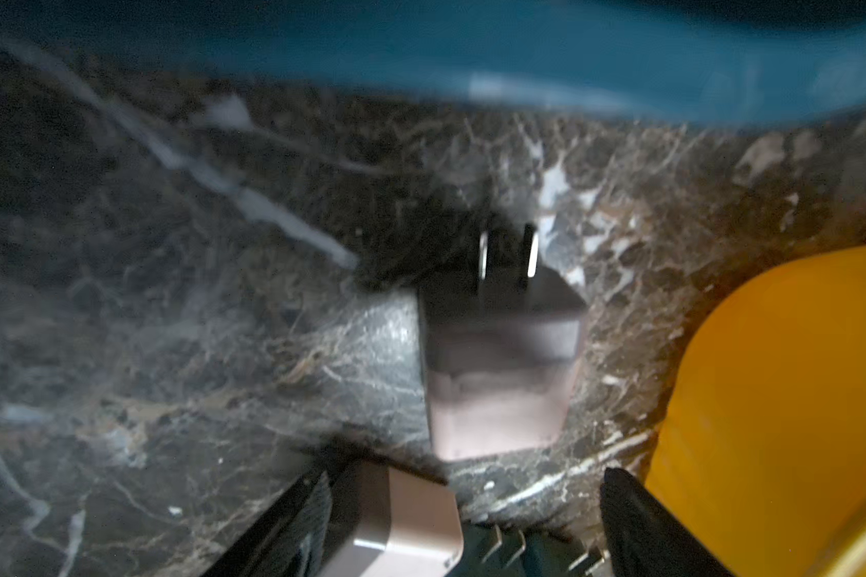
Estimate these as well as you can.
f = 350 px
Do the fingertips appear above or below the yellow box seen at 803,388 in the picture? Below.
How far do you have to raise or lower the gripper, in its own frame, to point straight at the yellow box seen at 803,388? 2.5 centimetres up.
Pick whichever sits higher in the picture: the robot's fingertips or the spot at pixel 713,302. The spot at pixel 713,302.
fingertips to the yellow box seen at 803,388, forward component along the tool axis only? 0.8 centimetres.
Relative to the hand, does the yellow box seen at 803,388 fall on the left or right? Right.
